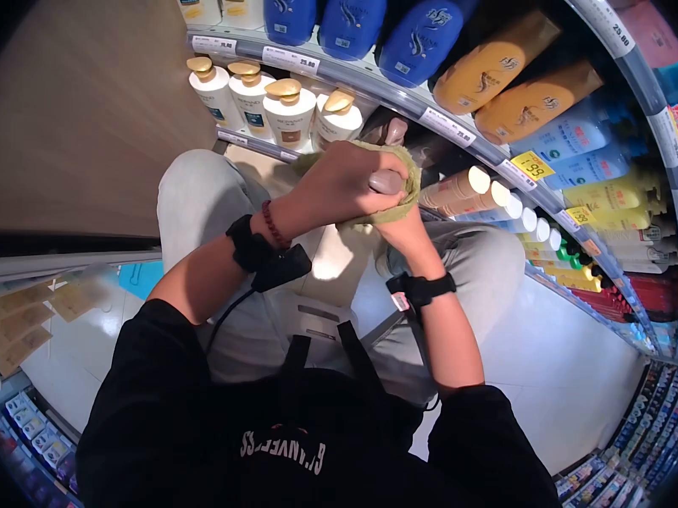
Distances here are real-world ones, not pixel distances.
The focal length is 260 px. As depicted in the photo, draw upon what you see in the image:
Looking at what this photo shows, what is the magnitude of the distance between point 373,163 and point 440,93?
20.4 centimetres

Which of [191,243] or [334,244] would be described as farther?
[334,244]

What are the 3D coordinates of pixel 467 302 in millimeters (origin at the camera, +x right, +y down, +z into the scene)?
(179, 68, 328)

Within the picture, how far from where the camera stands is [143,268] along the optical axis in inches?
20.55

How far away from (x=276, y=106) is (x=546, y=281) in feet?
3.365

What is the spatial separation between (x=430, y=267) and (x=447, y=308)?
5.5cm

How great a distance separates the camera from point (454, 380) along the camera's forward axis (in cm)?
28.5

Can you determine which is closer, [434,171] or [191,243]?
[191,243]

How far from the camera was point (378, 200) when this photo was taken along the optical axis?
25.0cm

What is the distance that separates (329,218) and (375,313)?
611 millimetres

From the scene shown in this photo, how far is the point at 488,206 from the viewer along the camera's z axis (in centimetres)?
46.8

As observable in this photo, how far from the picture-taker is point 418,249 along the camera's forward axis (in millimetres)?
294

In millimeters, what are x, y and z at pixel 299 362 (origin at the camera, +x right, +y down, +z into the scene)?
(-63, 173, 386)

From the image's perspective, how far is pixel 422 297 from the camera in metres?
0.306

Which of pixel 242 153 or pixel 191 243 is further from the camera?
pixel 242 153

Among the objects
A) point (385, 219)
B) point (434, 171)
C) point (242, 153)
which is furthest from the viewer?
point (242, 153)

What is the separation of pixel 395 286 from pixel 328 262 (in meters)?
0.448

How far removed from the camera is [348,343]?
0.448m

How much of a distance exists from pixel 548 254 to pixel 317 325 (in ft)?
2.107

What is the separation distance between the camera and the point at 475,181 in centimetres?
42.2

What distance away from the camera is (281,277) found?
0.293m

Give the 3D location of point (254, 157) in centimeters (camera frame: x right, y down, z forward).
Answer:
(-26.2, -30.1, 74.0)

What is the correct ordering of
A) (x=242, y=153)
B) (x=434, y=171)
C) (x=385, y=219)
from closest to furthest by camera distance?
(x=385, y=219) → (x=434, y=171) → (x=242, y=153)
